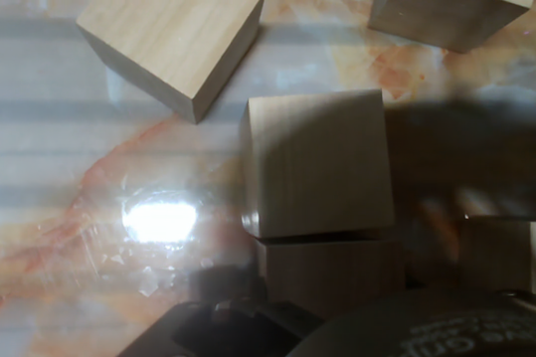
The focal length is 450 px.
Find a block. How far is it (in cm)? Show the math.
Position in the image: (311, 134)
Edges: (309, 95), (319, 232)
Size in the image = √((319 - 309)² + (232 - 95)²) = 137 px
True size ≈ 5.9 cm
Distance = focal length × true size / size in the image = 450 × 5.9 / 137 = 19.4 cm
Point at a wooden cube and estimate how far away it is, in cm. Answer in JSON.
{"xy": [448, 24], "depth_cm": 23.7}
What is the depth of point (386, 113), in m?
0.257
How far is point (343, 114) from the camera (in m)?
0.195
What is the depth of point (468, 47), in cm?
25.5
